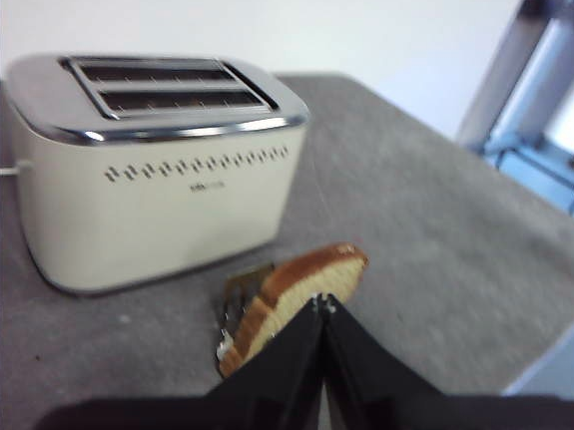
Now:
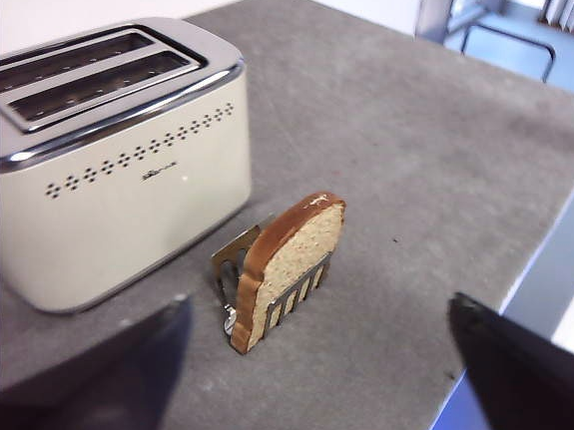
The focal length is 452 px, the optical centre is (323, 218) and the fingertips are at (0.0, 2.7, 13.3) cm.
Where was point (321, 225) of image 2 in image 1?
[341, 273]
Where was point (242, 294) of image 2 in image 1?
[248, 317]
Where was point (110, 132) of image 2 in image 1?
[177, 139]
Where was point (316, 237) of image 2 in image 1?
[333, 284]
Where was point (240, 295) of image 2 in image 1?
[246, 318]
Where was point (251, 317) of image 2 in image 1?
[248, 343]
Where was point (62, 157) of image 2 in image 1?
[129, 147]
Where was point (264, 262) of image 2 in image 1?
[280, 289]
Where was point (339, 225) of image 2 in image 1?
[355, 281]
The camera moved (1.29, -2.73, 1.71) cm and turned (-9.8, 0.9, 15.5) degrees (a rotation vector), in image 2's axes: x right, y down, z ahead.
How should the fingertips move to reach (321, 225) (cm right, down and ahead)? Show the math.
Same point in image 1: (341, 273)
Lens distortion: small
With the camera's turn undone = (341, 273) rotated by (9.8, -0.9, -15.5) degrees = (337, 191)
Shift in y = 191 - 225 = -34 px
Pixels from centre = 191 - 218 = -27 px
Depth = (focal length · move down - pixels from centre · move ahead) / shift = (452 · (-2.73) - (-27) · 1.71) / (-34) = (-1233.96 - (-46.17)) / (-34) = -1187.79 / (-34) = 34.9 cm
Right of the camera = (x - centre x) · depth / focal length = (321 - 323) · 34.9 / 452 = -0.2 cm
Down from the camera = (y - centre y) · depth / focal length = (225 - 218) · 34.9 / 452 = 0.5 cm
Offset = (right, down, depth) - fingertips = (-0.2, 0.5, 34.9) - (0.0, 2.7, 13.3) = (-0.2, -2.2, 21.6) cm
Between the fingers? no
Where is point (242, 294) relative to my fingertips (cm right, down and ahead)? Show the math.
Same point in image 1: (248, 317)
Lens distortion: small
With the camera's turn undone = (248, 317) rotated by (9.8, -0.9, -15.5) degrees = (261, 256)
Shift in y = 256 - 294 = -38 px
Pixels from centre = 256 - 218 = 38 px
Depth = (focal length · move down - pixels from centre · move ahead) / shift = (452 · (-2.73) - 38 · 1.71) / (-38) = (-1233.96 - 64.98) / (-38) = -1298.94 / (-38) = 34.2 cm
Right of the camera = (x - centre x) · depth / focal length = (242 - 323) · 34.2 / 452 = -6.1 cm
Down from the camera = (y - centre y) · depth / focal length = (294 - 218) · 34.2 / 452 = 5.8 cm
Offset = (right, down, depth) - fingertips = (-6.1, 5.8, 34.2) - (0.0, 2.7, 13.3) = (-6.1, 3.1, 20.9) cm
Between the fingers? no
